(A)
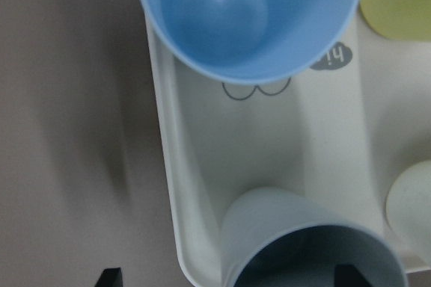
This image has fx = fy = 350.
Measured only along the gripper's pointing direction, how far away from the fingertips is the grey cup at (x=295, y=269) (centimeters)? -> 4.6
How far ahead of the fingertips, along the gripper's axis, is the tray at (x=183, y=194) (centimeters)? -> 5.4
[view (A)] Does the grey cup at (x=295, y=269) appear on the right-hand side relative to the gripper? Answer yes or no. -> yes
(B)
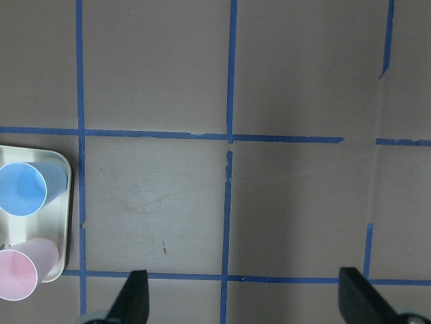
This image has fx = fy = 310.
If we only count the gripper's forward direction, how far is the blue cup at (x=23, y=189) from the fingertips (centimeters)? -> 31.8
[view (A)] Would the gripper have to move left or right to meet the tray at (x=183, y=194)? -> left
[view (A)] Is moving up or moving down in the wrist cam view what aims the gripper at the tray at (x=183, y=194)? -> up
